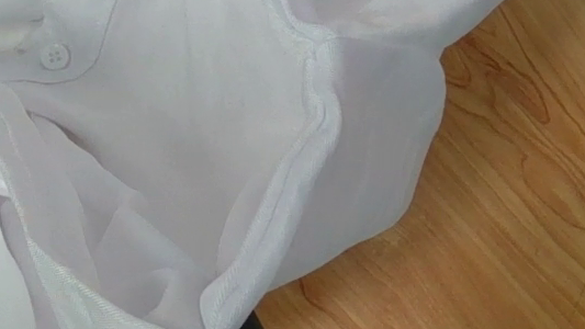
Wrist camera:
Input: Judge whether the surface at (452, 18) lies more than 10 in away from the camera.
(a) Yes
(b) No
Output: b
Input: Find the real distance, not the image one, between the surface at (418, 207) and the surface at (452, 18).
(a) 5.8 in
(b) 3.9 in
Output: a
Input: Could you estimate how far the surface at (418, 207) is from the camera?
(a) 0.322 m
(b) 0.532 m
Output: a
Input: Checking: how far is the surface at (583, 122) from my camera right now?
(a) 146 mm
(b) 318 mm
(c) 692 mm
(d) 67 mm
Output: b
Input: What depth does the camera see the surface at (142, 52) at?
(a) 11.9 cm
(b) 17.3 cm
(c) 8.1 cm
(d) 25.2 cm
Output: d
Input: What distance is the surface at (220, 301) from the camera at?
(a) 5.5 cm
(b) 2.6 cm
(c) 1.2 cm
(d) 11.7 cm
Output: d
